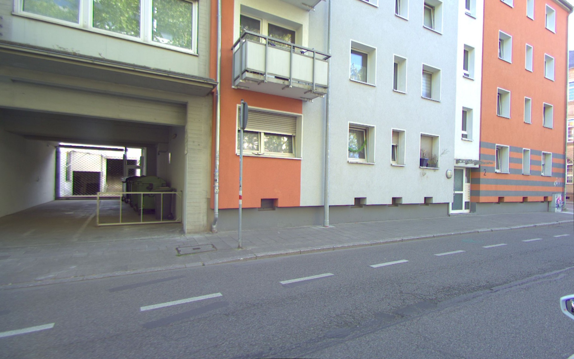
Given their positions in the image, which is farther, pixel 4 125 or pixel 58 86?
pixel 4 125

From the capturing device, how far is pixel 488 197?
48.3 ft

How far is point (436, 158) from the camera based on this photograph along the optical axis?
12.6 metres

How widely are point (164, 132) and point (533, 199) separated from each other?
20.6 meters

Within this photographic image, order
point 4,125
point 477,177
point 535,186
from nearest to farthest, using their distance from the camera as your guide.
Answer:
point 4,125 < point 477,177 < point 535,186

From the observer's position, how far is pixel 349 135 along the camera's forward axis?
35.8 ft

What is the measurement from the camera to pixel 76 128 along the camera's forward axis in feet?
35.3

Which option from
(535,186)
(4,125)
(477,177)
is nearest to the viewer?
(4,125)

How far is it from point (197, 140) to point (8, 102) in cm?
399

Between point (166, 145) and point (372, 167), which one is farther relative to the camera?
point (166, 145)

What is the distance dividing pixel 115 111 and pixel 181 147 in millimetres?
2260

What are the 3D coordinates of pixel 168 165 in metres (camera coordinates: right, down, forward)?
(-4.87, -0.61, 11.87)

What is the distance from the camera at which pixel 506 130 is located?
50.9ft

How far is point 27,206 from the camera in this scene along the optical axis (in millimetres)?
12146

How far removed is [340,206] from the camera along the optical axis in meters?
10.3

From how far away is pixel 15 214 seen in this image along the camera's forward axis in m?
10.0

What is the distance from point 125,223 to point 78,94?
354 centimetres

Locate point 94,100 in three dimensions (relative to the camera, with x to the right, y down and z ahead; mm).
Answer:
(-4749, -1892, 7191)

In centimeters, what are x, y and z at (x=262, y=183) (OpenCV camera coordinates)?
(-78, 4, 864)

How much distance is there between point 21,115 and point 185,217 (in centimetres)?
745

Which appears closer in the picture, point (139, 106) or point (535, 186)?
point (139, 106)

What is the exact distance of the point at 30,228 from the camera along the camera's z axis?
7451 millimetres

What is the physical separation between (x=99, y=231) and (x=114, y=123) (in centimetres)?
559
